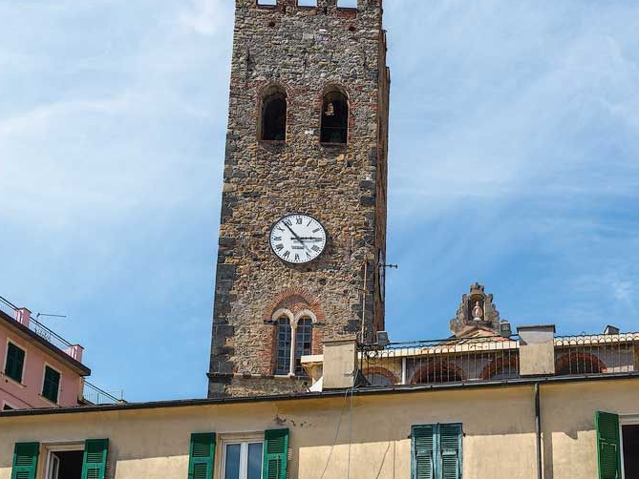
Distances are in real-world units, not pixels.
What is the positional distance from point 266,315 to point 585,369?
11623mm

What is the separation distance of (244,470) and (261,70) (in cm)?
2399

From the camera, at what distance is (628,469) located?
70.7 ft

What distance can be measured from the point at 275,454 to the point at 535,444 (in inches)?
168

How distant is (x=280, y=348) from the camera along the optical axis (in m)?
39.9

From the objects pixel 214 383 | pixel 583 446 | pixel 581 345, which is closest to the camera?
pixel 583 446

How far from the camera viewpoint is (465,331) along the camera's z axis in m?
36.8

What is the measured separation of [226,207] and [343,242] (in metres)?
3.85

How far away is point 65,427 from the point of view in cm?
2365

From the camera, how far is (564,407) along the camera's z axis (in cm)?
2152

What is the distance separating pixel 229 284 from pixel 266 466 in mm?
18900

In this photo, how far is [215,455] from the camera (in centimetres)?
2271

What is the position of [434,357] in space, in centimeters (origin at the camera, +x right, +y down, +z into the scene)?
(276, 284, 3276)

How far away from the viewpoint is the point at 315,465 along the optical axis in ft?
73.2

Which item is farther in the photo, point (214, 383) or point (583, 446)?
point (214, 383)

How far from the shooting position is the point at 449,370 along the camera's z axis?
32981 millimetres

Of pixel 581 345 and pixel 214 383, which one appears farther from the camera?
pixel 214 383

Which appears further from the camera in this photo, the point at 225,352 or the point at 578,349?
the point at 225,352

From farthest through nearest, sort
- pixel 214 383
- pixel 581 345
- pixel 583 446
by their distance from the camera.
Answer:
1. pixel 214 383
2. pixel 581 345
3. pixel 583 446

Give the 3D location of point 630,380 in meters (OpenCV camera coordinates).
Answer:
(4.85, 2.20, 21.22)

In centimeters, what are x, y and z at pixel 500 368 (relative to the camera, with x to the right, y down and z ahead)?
(432, 308, 3238)

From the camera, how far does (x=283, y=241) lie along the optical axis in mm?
41694

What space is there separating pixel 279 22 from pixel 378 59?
11.7ft
